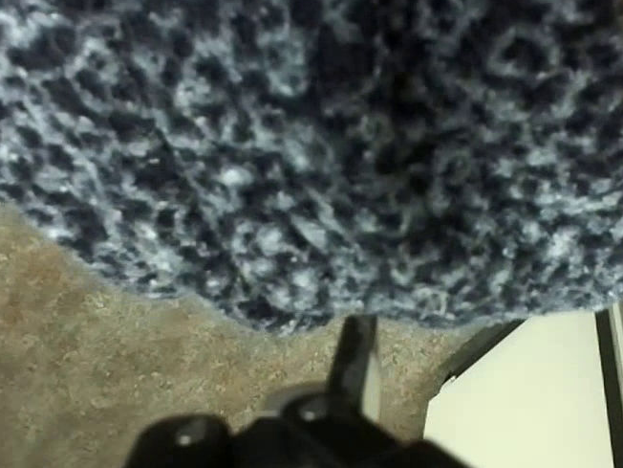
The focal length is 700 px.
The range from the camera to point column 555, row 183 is 180 millimeters.
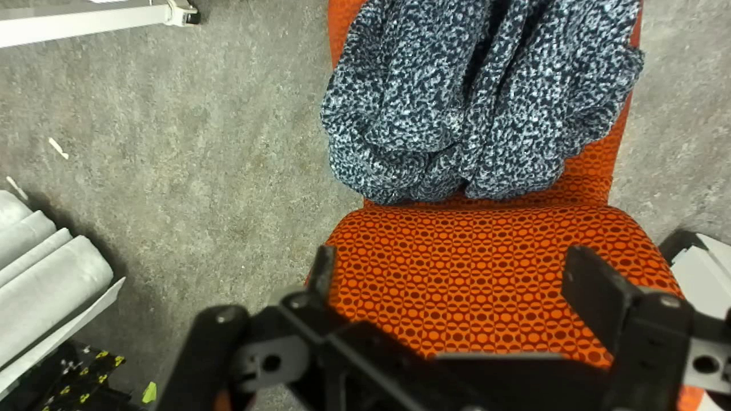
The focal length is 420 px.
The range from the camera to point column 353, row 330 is 96 millimeters.
